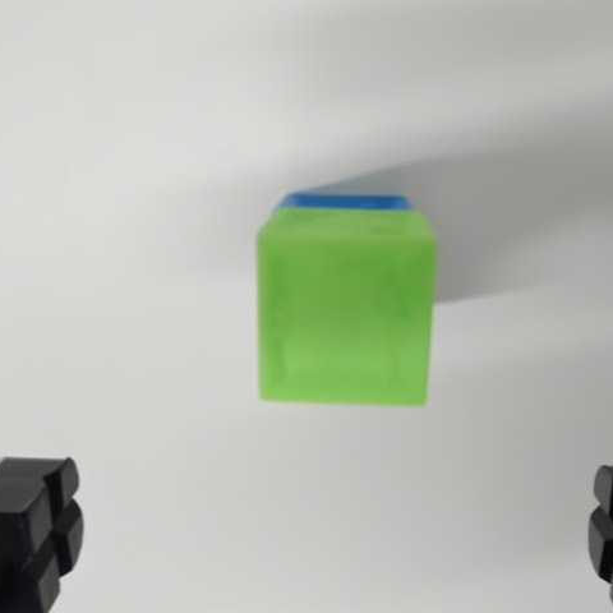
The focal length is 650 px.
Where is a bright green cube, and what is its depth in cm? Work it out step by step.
Location: (346, 275)
Edge pixels: (260, 304), (432, 307)
Apparent span = √((432 - 260)² + (307 - 304)²) = 172 px
Physical span ≈ 5.2 cm
Distance = focal length × physical span / apparent span = 650 × 5.2 / 172 = 19.7 cm
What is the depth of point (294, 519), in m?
0.336
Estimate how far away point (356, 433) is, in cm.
32.0
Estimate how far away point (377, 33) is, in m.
0.267
